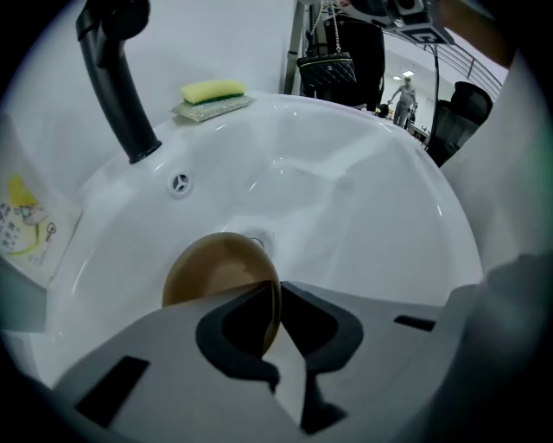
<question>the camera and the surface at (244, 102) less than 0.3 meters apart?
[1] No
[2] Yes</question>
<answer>2</answer>
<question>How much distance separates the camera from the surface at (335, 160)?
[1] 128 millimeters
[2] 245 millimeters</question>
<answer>2</answer>
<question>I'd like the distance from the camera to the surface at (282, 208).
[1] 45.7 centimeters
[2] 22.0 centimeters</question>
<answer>2</answer>
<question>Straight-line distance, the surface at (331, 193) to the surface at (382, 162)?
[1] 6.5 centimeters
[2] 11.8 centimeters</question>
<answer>2</answer>
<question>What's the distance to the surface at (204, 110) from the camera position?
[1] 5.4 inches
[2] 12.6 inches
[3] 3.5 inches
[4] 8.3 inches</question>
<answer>1</answer>
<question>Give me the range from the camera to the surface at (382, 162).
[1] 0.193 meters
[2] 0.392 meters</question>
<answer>1</answer>
